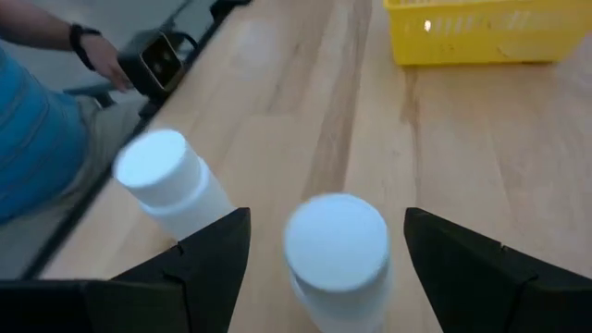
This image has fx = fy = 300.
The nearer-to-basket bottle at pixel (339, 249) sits 98 mm from the camera.
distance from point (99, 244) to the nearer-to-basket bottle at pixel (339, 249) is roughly 190 mm
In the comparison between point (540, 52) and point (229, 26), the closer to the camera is point (540, 52).
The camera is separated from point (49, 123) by 627 mm.
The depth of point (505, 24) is 216 mm.
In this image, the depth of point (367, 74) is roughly 270 mm.
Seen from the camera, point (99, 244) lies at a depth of 208 mm.
